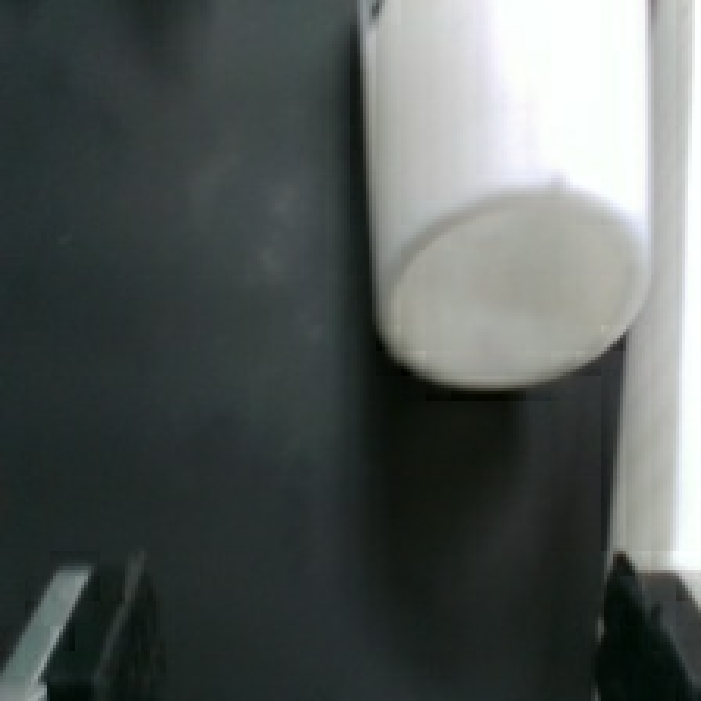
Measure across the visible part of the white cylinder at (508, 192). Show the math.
Physical size ≈ 5.4 cm
Edge pixels: (370, 198), (633, 187)
Apparent size = √((633 - 370)² + (198 - 187)²) = 263 px
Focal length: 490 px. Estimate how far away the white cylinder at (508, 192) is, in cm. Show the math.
Distance = focal length · physical size / apparent size = 490 · 5.4 / 263 = 10.1 cm
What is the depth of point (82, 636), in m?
0.070
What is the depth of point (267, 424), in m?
0.136
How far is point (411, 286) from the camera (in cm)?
10.9
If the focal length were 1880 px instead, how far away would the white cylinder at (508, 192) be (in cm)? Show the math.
Distance = focal length · physical size / apparent size = 1880 · 5.4 / 263 = 38.6 cm
